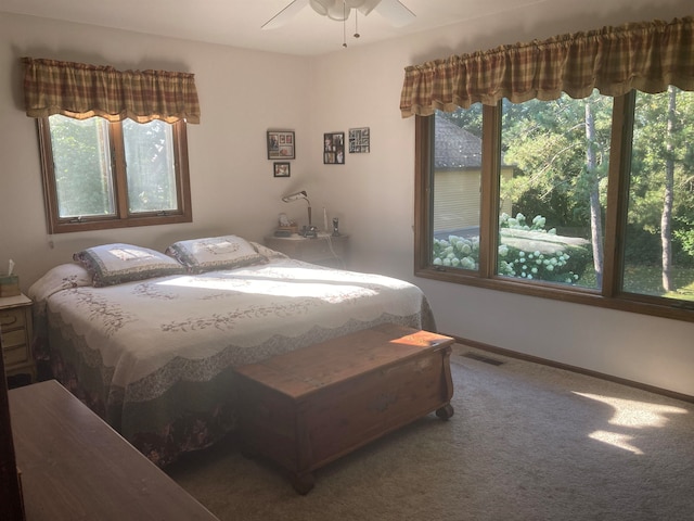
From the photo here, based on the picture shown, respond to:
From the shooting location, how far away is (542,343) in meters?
3.88

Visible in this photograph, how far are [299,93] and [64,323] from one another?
3.04 metres

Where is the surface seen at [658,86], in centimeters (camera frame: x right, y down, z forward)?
(169, -94, 303)

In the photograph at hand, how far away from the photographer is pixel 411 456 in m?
2.71

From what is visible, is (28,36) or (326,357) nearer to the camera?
(326,357)

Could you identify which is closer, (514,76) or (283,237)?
(514,76)

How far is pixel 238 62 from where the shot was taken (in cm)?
473

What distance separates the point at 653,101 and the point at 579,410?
1.82 metres

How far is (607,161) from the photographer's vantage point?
137 inches

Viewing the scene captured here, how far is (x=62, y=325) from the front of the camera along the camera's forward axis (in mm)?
3158

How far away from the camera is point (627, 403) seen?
324cm

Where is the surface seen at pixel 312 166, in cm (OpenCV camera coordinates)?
(-33, -90, 536)

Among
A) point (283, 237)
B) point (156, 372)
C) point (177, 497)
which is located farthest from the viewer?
point (283, 237)

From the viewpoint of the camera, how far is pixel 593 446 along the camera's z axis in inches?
109

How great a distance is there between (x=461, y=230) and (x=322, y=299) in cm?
165

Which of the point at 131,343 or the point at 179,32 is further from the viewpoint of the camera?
the point at 179,32

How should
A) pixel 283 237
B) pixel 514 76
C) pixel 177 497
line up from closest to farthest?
pixel 177 497 → pixel 514 76 → pixel 283 237

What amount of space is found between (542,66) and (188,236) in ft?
9.62

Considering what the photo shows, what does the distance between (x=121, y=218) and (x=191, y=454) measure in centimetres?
218

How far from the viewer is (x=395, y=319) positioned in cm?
340

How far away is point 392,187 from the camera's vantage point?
4.70 metres

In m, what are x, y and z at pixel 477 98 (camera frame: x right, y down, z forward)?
(0.90, -1.11, 3.84)

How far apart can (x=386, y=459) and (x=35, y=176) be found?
9.77 ft
